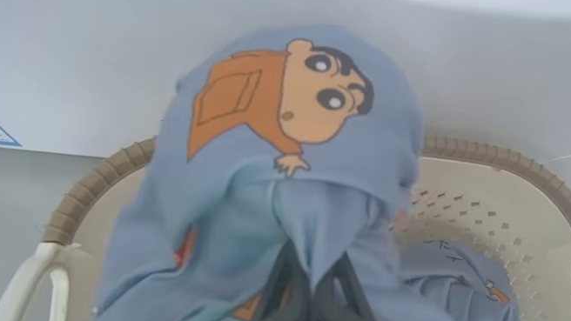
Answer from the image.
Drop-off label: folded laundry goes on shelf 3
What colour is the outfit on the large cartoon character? Orange
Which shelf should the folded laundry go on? It should go on shelf 3.
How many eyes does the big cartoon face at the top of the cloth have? It has two eyes.
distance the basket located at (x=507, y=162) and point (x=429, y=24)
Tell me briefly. The real-world distance between the basket located at (x=507, y=162) and point (x=429, y=24) is approximately 11.5 centimetres.
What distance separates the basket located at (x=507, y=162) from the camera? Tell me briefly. In camera coordinates, the basket located at (x=507, y=162) has a depth of 24.8 centimetres.
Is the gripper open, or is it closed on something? The gripper is closed, pinching the fabric.
